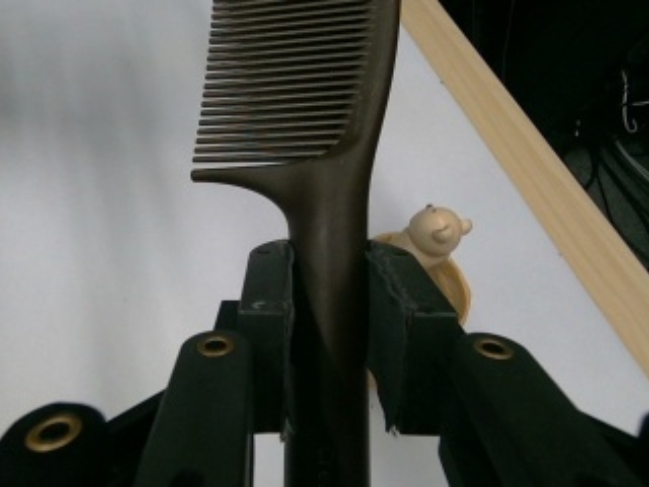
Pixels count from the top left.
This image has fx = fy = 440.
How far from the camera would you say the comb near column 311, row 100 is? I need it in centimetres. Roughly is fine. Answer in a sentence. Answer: From the viewpoint of this photo, the comb near column 311, row 100 is 9 centimetres away.
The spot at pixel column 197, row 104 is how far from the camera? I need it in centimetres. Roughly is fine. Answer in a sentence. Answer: The spot at pixel column 197, row 104 sits 36 centimetres from the camera.
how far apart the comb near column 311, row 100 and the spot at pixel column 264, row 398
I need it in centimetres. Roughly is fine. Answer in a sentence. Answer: The segment joining the comb near column 311, row 100 and the spot at pixel column 264, row 398 has a length of 6 centimetres.
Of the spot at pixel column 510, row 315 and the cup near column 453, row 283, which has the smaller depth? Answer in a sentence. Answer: The spot at pixel column 510, row 315 and the cup near column 453, row 283 differ in depth, and the closer of them is the cup near column 453, row 283.
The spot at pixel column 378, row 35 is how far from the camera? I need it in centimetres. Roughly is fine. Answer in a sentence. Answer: Looking through the camera, the spot at pixel column 378, row 35 is about 9 centimetres away.
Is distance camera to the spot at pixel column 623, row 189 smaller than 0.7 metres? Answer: no
